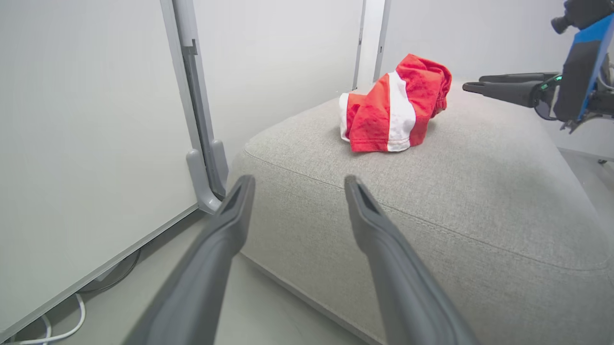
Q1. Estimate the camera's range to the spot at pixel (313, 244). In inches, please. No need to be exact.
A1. About 13 in from the camera.

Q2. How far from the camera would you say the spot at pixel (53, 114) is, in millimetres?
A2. It's about 367 mm away.

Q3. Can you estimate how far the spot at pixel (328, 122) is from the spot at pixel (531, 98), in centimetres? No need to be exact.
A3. Approximately 29 cm.

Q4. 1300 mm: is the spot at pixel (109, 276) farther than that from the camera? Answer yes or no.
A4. no

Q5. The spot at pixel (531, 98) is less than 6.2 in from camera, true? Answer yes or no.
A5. no

